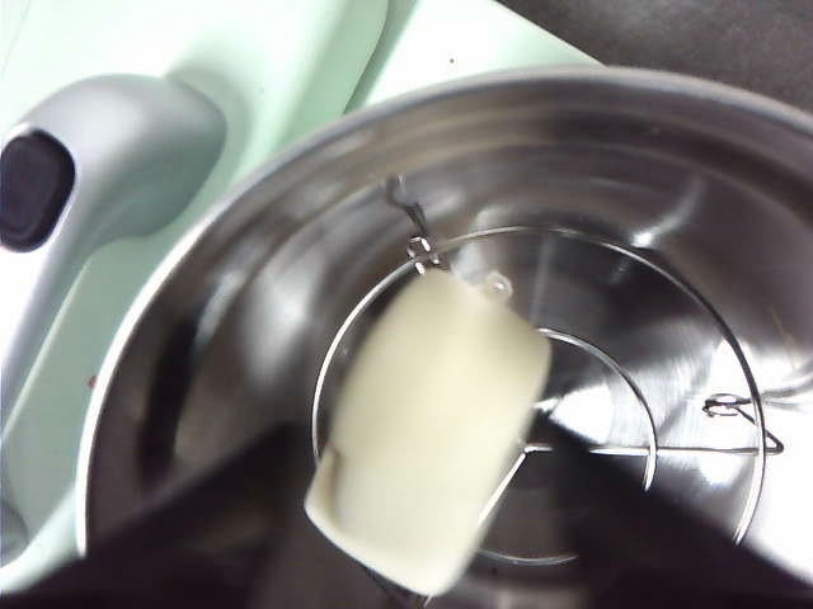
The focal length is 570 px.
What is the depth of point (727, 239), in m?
0.11
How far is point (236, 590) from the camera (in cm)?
9.1
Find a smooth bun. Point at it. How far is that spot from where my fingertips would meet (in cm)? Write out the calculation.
Where the fingertips would meet: at (421, 440), depth ≈ 12.3 cm
Smooth bun: at (426, 433), depth ≈ 10.4 cm
Ahead = object depth - fingertip depth = 10.4 - 12.3 = -1.9 cm
Right of the fingertips ≈ 0.1 cm
Down from the fingertips ≈ -0.6 cm
Total distance = sqrt(ahead^2 + right^2 + down^2) = sqrt((-1.9)^2 + 0.1^2 + (-0.6)^2) = 2.0 cm
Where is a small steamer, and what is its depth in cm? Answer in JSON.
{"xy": [554, 231], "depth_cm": 12.5}
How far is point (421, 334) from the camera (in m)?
0.10
